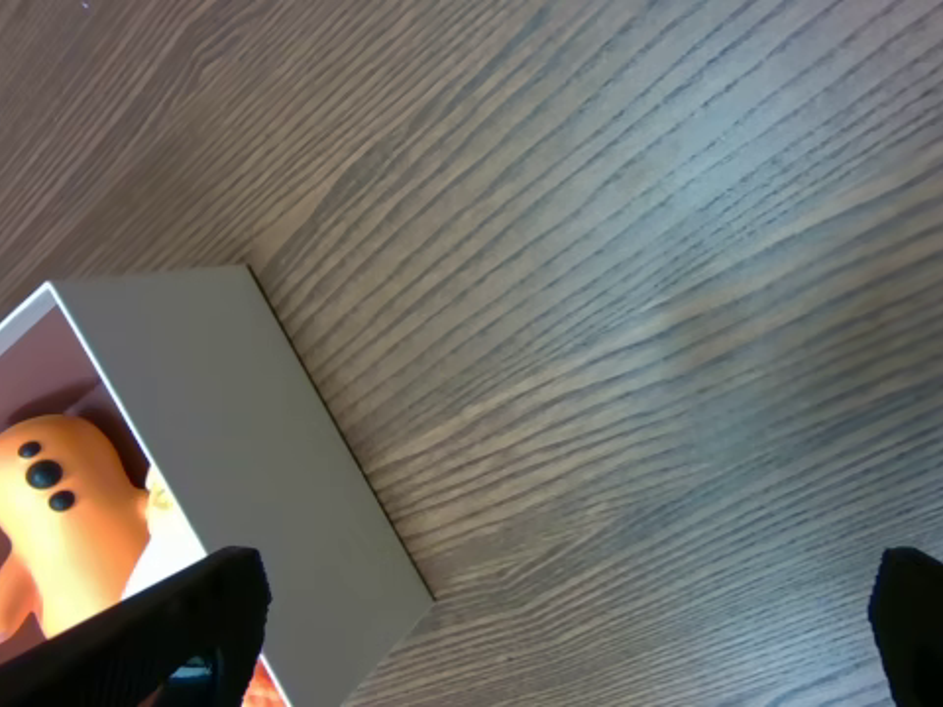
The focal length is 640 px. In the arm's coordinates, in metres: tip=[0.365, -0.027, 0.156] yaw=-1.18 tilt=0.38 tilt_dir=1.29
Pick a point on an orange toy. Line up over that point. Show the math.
Orange toy: at (65, 503)
Going straight down, the gripper lands at: (689, 363)
Gap right in the image ≈ -0.289 m
Gap up in the image ≈ -0.080 m
Image right, in the arm's axes = (cos(yaw), sin(yaw)) = (cos(-1.18), sin(-1.18)) = (0.381, -0.925)
Image up, in the arm's axes = (-sin(yaw), cos(yaw)) = (0.925, 0.381)
Move = gap right × image right + gap up × image up = -0.289 × (0.381, -0.925) + (-0.080) × (0.925, 0.381) = (-0.184, 0.237) m
New position = tip + move = (0.365, -0.027) + (-0.184, 0.237) = (0.181, 0.210) m
Length of the move = √((-0.184)² + 0.237²) = 0.300 m
Lined up before moving (within 0.02 m)? 0.300 ≥ 0.02, so no
